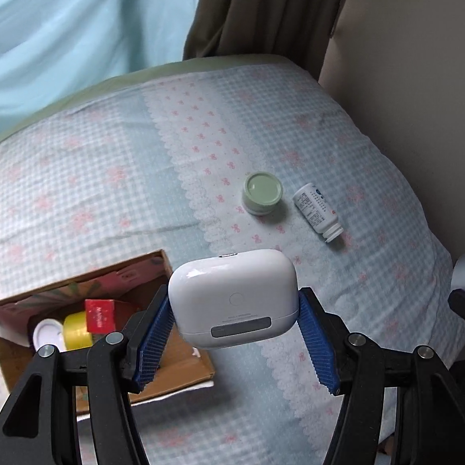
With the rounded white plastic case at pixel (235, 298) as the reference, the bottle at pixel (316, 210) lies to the right in the picture.
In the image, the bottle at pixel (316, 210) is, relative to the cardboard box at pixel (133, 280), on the right.
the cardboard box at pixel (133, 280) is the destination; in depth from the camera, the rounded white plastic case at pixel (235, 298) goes farther
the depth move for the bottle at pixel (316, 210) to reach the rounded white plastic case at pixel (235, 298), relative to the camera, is closer
